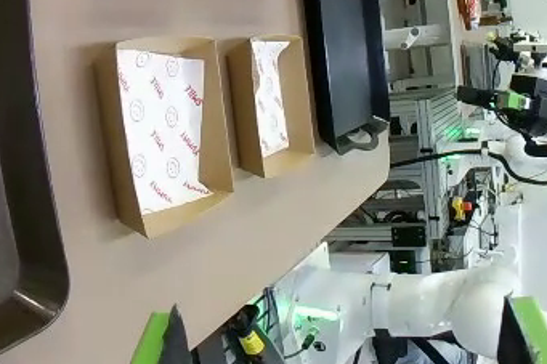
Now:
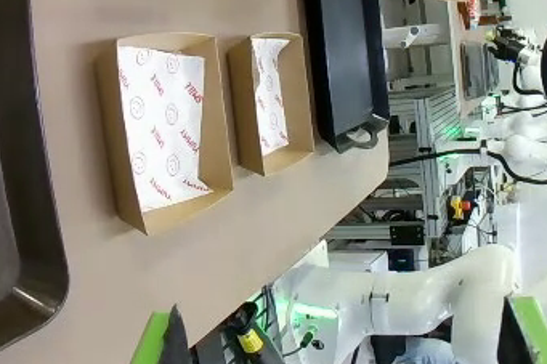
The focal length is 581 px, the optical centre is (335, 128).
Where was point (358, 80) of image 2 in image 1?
[358, 82]
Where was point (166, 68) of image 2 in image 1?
[165, 71]
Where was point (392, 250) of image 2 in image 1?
[393, 252]
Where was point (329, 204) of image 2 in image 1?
[330, 205]
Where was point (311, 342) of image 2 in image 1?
[313, 344]
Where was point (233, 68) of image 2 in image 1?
[233, 70]
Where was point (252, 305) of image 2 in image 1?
[253, 307]
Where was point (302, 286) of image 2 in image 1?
[303, 288]
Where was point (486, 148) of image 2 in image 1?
[488, 149]
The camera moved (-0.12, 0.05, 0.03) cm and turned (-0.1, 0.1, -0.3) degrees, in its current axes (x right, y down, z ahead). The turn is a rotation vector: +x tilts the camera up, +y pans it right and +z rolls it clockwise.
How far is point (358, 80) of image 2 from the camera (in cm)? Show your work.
Same point in image 1: (358, 82)
Lens distortion: small
With the camera's turn undone = (358, 82) rotated by (0.1, -0.1, 0.3) degrees = (357, 81)
Parallax in x = 357 - 358 = -1 px, too small to triangulate
Depth by eye ≈ 94.3 cm
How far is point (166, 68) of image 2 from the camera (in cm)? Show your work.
Same point in image 1: (165, 71)
Lens distortion: too large to triangulate
Depth by eye ≈ 48.1 cm
